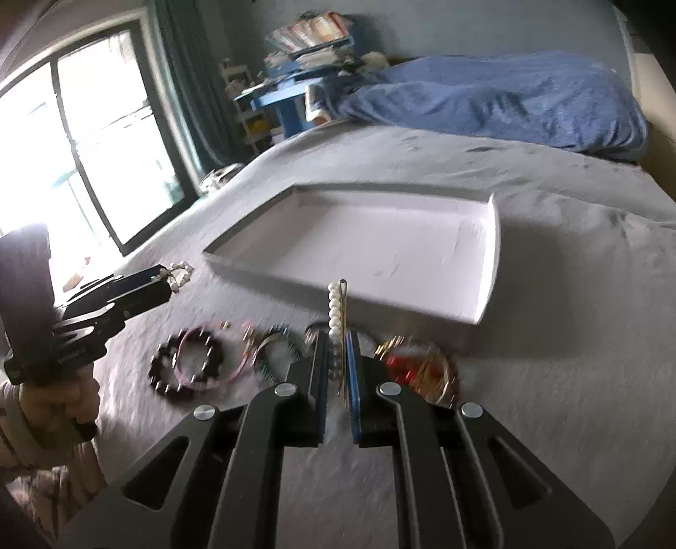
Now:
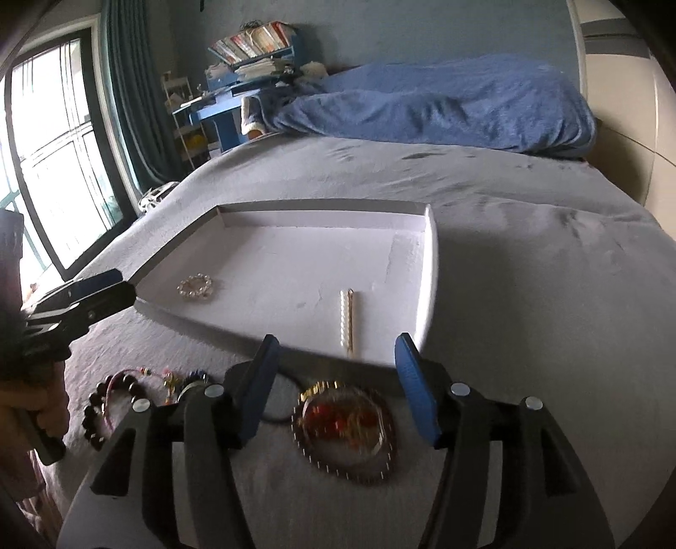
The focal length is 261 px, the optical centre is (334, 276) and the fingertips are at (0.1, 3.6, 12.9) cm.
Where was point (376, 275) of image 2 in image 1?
[445, 252]
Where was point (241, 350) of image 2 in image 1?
[321, 309]
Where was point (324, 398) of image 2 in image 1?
[398, 351]
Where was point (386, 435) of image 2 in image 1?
[450, 387]
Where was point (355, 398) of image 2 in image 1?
[427, 351]
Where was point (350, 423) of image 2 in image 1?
[419, 374]
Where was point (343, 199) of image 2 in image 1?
[414, 184]
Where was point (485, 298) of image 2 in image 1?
[539, 280]
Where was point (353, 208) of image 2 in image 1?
[423, 193]
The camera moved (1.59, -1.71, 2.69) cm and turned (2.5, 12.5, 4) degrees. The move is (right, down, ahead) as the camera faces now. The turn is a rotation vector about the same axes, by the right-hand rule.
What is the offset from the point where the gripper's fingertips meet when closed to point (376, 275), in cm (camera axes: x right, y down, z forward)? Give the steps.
In image 1: (445, 252)
Lens distortion: too large to triangulate
Depth by eye ~ 22.9 cm
Right of the camera = (x - centre x) * depth / focal length = (376 - 334) * 22.9 / 261 = 3.7 cm
Down from the camera = (y - centre y) * depth / focal length = (275 - 276) * 22.9 / 261 = -0.1 cm
From the fingertips = (right, down, depth) - fingertips = (3.7, -0.1, 22.9) - (0.1, 3.6, 12.9) = (3.6, -3.7, 10.0) cm
Between the fingers? no
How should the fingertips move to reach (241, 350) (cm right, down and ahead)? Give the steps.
In image 1: (321, 309)
Lens distortion: too large to triangulate
Depth by eye ~ 16.8 cm
Right of the camera ~ -6.5 cm
Down from the camera ~ 5.1 cm
From the fingertips = (right, down, depth) - fingertips = (-6.5, 5.1, 16.8) - (0.1, 3.6, 12.9) = (-6.6, 1.5, 3.9) cm
Between the fingers? no
